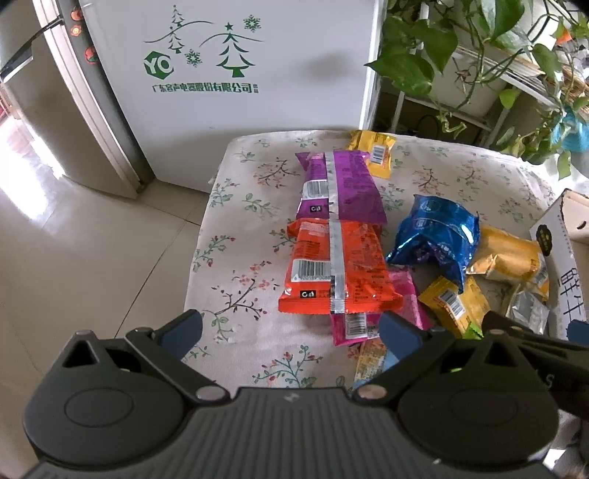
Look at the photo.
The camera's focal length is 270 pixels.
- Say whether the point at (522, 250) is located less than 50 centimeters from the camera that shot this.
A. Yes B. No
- A
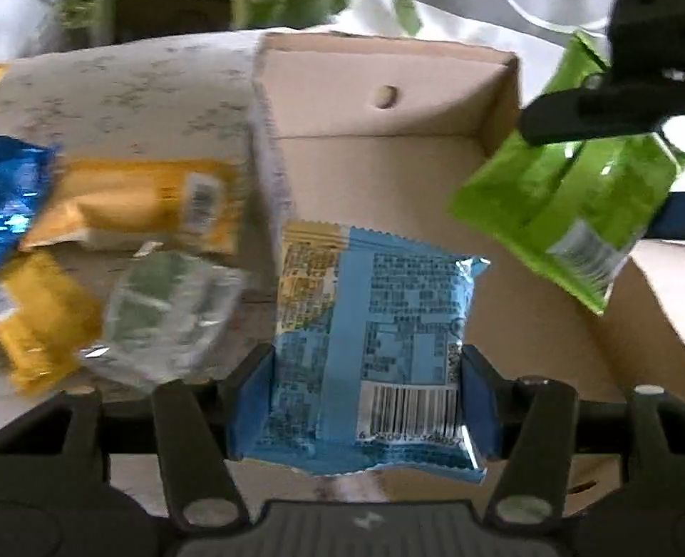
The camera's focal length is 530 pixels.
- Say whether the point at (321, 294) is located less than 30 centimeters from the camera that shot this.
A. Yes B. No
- A
